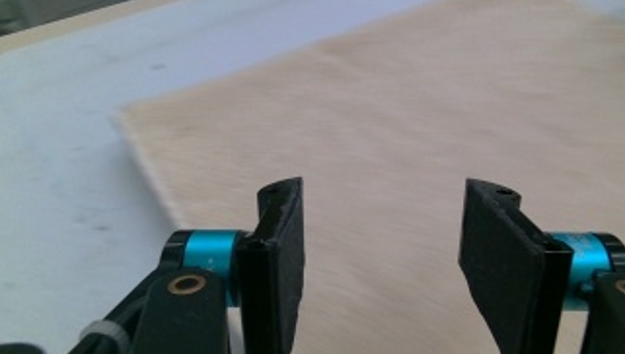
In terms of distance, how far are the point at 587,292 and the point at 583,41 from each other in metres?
0.319

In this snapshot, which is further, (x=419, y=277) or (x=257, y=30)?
(x=257, y=30)

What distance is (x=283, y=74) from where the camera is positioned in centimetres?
29.2

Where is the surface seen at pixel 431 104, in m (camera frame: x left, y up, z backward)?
(-0.075, 0.046, -0.263)

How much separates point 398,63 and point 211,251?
9.89 inches

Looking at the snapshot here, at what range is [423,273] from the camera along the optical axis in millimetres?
175

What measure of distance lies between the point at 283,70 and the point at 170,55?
0.087 meters

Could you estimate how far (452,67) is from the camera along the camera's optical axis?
29.5 centimetres

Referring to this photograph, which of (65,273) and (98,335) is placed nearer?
(98,335)

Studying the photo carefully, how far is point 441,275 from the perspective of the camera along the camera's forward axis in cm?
17.4

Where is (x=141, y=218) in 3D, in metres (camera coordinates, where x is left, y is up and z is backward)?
(0.081, -0.020, -0.206)

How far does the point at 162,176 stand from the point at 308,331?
117 mm

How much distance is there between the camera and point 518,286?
0.074 metres

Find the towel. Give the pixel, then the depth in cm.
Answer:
[476, 106], 26.1 cm

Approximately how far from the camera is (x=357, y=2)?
0.373 m

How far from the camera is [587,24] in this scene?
337 mm

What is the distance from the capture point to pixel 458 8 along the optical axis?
0.354 m

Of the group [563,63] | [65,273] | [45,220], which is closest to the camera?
[65,273]
